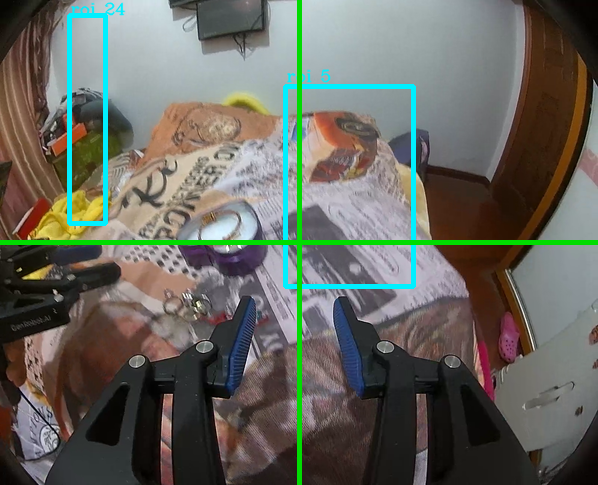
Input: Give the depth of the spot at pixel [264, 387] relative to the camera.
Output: 14.6 centimeters
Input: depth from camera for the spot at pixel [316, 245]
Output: 25.5 centimeters
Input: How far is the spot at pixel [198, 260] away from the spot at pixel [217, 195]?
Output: 13.6 centimeters
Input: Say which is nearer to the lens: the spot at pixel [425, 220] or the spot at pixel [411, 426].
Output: the spot at pixel [411, 426]
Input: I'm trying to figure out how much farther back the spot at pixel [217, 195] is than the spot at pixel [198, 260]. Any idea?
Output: 9.7 centimeters
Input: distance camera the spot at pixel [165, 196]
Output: 34.9 centimeters
